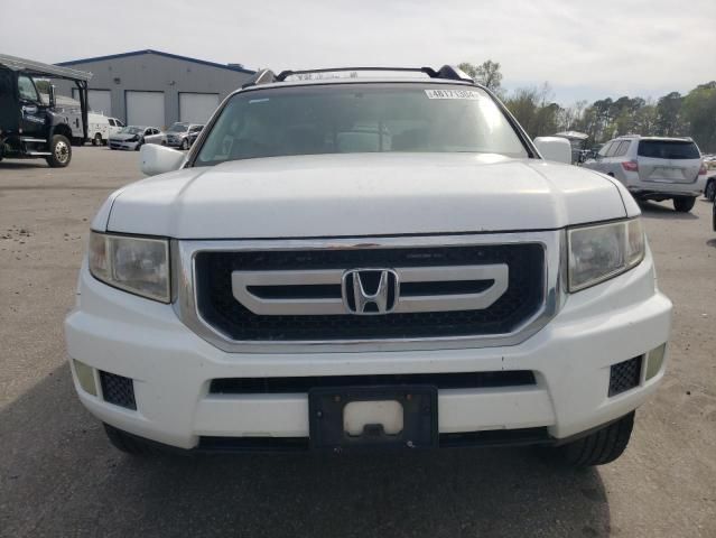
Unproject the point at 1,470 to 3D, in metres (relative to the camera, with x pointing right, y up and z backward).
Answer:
(-1.53, -0.86, -2.47)

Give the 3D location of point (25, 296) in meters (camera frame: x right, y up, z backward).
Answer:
(-2.87, -0.24, -4.98)

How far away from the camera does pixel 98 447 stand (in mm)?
2667

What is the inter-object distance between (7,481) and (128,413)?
3.03 feet

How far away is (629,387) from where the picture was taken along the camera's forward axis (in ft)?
6.53

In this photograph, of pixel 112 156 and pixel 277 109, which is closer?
pixel 277 109

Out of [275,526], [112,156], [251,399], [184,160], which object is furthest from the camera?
[112,156]

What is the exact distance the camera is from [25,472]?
96.8 inches

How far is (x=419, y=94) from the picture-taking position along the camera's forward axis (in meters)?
3.25

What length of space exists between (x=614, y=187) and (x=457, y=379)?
3.09ft

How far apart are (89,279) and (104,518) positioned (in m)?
0.91

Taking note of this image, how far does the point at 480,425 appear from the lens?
178 centimetres

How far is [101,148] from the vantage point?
33.3 metres

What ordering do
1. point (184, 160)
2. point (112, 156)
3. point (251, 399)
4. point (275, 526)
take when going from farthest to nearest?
point (112, 156)
point (184, 160)
point (275, 526)
point (251, 399)

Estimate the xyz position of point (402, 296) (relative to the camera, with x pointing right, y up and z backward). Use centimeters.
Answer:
(14, -9, -182)

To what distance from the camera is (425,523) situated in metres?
2.13

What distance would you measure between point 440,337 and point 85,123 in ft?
65.3

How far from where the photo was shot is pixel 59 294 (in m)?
5.06

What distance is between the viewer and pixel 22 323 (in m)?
4.30

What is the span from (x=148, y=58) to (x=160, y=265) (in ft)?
185

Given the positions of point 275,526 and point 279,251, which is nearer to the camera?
point 279,251

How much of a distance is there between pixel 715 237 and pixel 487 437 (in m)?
9.11
